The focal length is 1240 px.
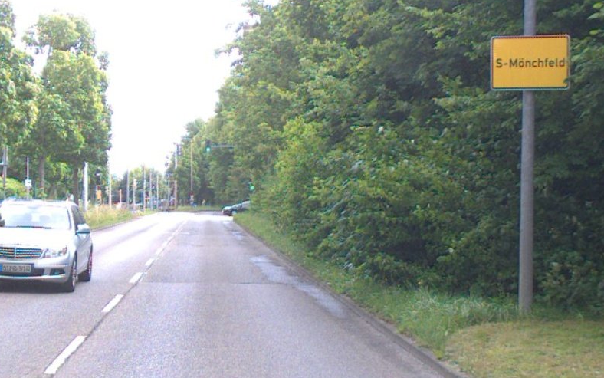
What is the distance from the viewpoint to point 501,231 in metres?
16.7

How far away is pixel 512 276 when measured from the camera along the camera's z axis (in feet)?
52.8

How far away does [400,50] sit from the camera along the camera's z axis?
19977mm

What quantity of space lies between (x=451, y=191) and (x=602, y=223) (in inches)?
81.2

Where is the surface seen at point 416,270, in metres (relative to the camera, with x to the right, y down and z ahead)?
(1.54, 1.05, 16.80)

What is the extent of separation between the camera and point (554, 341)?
12.1 metres

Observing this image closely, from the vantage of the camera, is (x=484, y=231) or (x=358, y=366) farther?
(x=484, y=231)

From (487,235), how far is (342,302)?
12.6 ft

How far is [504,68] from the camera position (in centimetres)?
1480

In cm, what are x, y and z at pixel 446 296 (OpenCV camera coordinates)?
(179, 127, 1550)

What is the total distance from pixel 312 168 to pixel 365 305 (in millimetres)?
9766

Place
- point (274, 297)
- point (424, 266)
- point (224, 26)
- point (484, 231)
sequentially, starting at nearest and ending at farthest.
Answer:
1. point (484, 231)
2. point (424, 266)
3. point (274, 297)
4. point (224, 26)

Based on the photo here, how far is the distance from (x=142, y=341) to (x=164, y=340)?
0.81 feet

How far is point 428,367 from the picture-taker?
1174cm

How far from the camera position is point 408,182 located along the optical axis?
16464 millimetres

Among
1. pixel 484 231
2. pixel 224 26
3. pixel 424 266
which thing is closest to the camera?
pixel 484 231

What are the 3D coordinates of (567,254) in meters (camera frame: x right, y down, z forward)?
(3.31, 0.77, 15.66)

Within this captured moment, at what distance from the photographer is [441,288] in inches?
652

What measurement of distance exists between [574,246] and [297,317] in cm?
377

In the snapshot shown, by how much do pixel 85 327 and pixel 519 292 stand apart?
18.7ft

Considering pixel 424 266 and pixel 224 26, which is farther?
pixel 224 26

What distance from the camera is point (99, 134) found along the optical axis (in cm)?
5952

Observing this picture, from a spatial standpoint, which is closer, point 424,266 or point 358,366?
point 358,366
